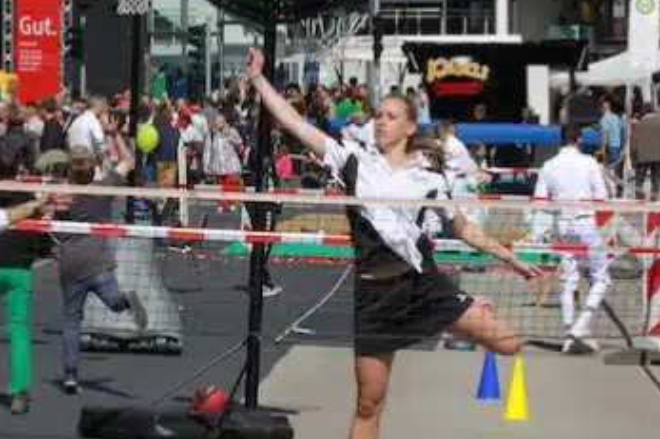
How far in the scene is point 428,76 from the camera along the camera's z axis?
4610cm

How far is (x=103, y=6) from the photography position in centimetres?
5151

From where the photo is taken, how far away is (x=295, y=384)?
16.5m

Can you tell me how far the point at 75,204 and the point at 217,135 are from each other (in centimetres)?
1801

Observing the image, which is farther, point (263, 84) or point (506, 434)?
point (506, 434)

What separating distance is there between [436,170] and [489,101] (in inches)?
1431

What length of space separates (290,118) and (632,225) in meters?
15.2

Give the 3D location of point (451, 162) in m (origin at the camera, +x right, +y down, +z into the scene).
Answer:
(1.23, -0.58, 24.89)

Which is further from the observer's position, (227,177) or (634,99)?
(634,99)

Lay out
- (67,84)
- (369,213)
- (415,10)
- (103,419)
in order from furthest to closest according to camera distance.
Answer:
1. (415,10)
2. (67,84)
3. (103,419)
4. (369,213)

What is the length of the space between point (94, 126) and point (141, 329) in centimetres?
771

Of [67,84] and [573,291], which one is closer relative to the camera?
[573,291]

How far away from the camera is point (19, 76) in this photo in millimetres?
40611

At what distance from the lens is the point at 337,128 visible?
123 feet

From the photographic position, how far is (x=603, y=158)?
40.3m

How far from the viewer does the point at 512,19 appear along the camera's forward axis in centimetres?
6948

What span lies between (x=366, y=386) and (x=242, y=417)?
368 centimetres

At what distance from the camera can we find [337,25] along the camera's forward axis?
61.2 meters

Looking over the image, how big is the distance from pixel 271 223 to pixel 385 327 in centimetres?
600

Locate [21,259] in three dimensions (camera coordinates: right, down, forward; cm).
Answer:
(-181, 23, 1435)

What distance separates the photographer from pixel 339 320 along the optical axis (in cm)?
1657

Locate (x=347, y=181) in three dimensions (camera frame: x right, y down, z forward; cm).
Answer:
(7, -16, 1013)

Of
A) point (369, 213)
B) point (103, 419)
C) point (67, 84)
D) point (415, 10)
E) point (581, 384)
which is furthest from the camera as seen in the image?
point (415, 10)
